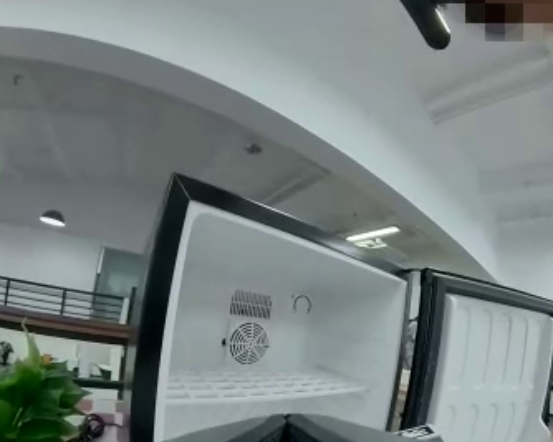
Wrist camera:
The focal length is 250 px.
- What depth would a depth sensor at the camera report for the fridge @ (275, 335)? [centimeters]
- 46.7 cm
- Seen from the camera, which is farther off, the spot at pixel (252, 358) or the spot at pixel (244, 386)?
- The spot at pixel (252, 358)
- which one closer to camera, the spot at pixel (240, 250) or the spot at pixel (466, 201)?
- The spot at pixel (240, 250)
